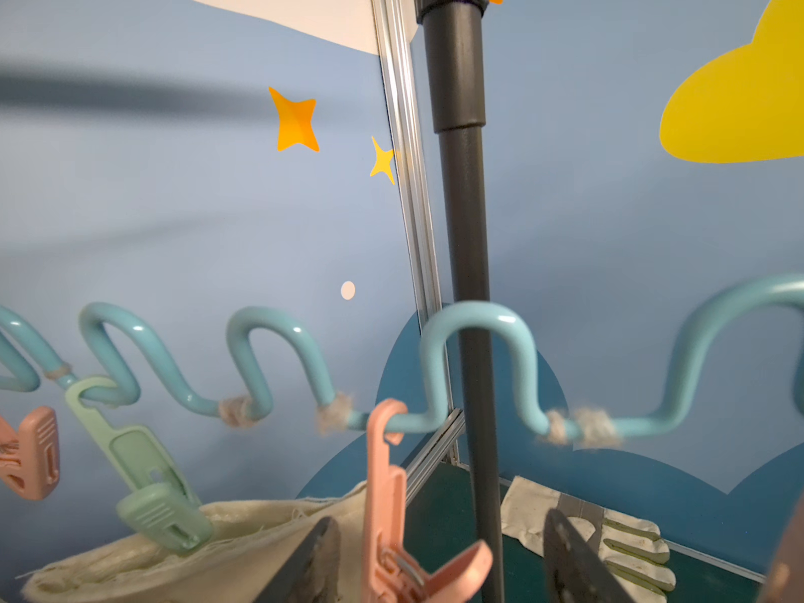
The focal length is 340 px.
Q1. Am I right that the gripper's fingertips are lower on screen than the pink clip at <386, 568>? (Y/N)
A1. N.

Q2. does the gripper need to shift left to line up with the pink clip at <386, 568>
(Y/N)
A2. Y.

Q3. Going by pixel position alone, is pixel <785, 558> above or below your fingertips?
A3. Below.

